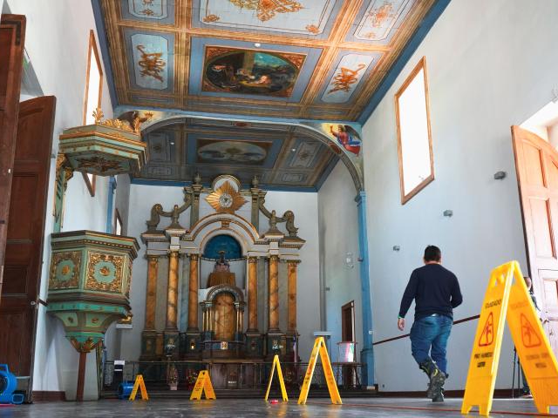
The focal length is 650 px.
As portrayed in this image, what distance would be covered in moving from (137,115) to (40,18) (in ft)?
25.0

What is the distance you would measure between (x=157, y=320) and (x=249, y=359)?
9.46 feet

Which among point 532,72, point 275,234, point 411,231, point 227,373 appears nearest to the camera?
point 532,72

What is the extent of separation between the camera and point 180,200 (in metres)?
19.6

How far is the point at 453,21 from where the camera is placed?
393 inches

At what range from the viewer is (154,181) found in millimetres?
19649

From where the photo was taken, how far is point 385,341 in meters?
12.8

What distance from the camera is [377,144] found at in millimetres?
13800

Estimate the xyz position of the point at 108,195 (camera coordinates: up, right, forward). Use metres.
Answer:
(0.28, -3.53, 13.59)

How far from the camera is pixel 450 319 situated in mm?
5905

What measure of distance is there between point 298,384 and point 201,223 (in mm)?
5904

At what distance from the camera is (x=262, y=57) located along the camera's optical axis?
1245cm

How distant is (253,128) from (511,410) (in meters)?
12.6

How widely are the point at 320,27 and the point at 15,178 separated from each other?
646cm

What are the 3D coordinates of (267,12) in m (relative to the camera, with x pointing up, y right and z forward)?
(3.34, -0.20, 11.02)

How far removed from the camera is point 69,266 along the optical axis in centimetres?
768

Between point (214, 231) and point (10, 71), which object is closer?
point (10, 71)

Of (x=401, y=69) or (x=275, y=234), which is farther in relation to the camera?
(x=275, y=234)

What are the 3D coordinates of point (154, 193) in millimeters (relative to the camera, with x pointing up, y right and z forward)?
(458, -3724, 19617)

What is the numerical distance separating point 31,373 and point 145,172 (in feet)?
43.6

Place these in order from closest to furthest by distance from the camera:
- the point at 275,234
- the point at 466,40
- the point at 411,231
the point at 466,40 → the point at 411,231 → the point at 275,234

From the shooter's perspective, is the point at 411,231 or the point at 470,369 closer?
the point at 470,369

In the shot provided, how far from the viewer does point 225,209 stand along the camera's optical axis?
1946 centimetres
